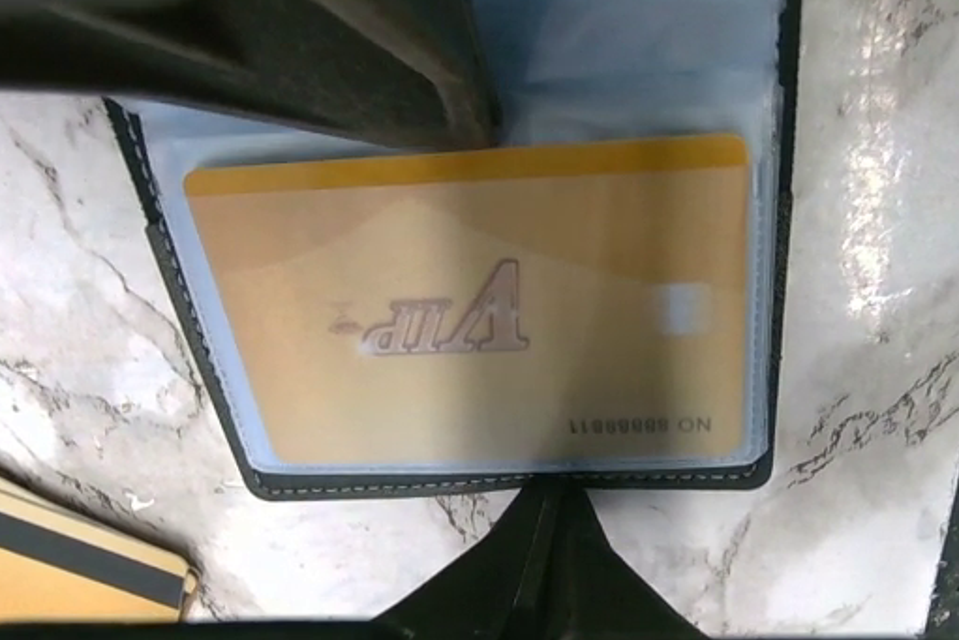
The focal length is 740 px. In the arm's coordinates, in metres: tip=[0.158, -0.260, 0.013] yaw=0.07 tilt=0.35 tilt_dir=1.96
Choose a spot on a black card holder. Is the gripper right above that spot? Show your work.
Black card holder: at (637, 481)
Where the gripper would land: (555, 496)
Error right in the picture: about 0.017 m
Error up in the picture: about 0.010 m
Picture right, in the arm's axes = (cos(yaw), sin(yaw)) = (cos(0.07), sin(0.07)) = (0.998, 0.070)
Picture up, in the arm's axes = (-sin(yaw), cos(yaw)) = (-0.070, 0.998)
Move = error right * picture right + error up * picture up = 0.017 * (0.998, 0.070) + 0.010 * (-0.070, 0.998) = (0.016, 0.011) m
Goal = tip + move = (0.158, -0.260) + (0.016, 0.011) = (0.174, -0.249) m
Length of the move = sqrt(0.016^2 + 0.011^2) = 0.019 m
Lined up (within 0.02 m)? 0.019 < 0.02, so yes
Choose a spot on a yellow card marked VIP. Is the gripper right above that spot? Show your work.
Yellow card marked VIP: at (468, 301)
Where the gripper would land: (555, 496)
Error right in the picture: about -0.011 m
Error up in the picture: about 0.047 m
Picture right, in the arm's axes = (cos(yaw), sin(yaw)) = (cos(0.07), sin(0.07)) = (0.998, 0.070)
Picture up, in the arm's axes = (-sin(yaw), cos(yaw)) = (-0.070, 0.998)
Move = error right * picture right + error up * picture up = -0.011 * (0.998, 0.070) + 0.047 * (-0.070, 0.998) = (-0.014, 0.046) m
Goal = tip + move = (0.158, -0.260) + (-0.014, 0.046) = (0.144, -0.214) m
Length of the move = sqrt((-0.014)^2 + 0.046^2) = 0.048 m
Lined up (within 0.02 m)? 0.048 >= 0.02, so no
